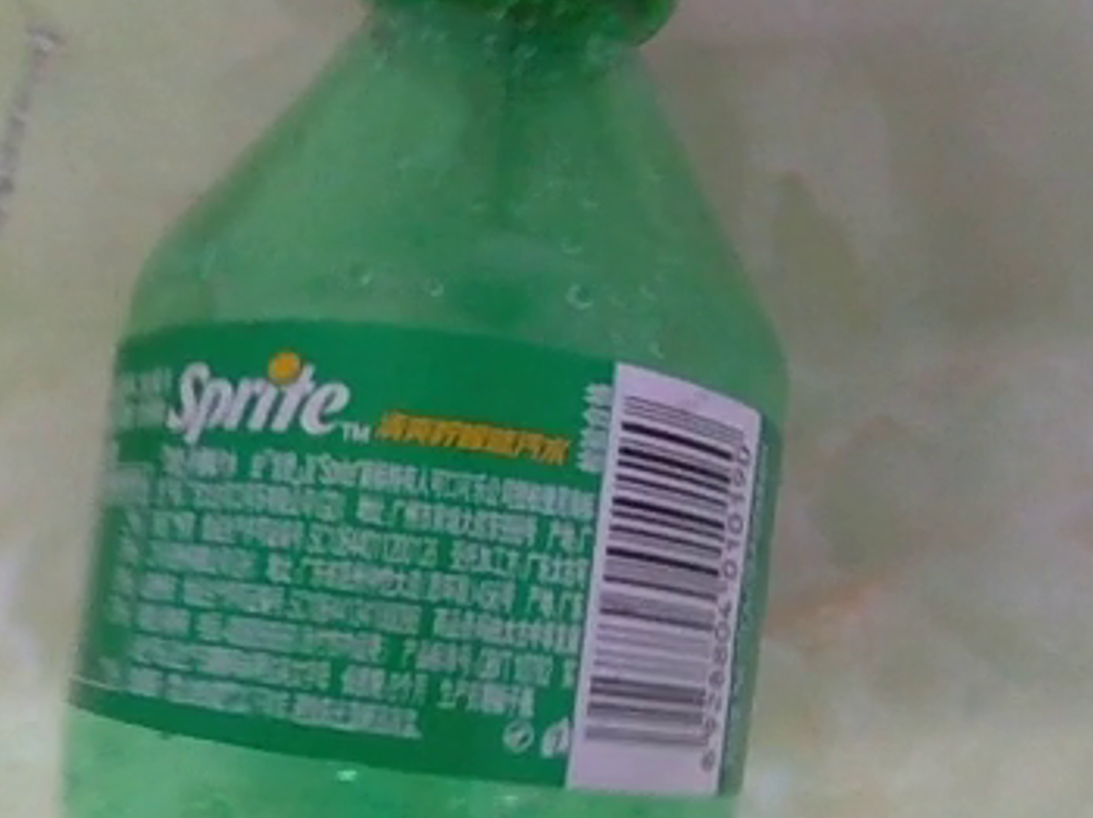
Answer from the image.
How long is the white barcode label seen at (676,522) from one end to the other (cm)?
3.0 centimeters
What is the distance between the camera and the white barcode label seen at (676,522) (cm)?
9.1 centimeters
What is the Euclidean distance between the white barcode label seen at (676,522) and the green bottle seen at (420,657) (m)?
0.022 meters
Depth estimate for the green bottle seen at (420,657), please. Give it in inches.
3.3 inches
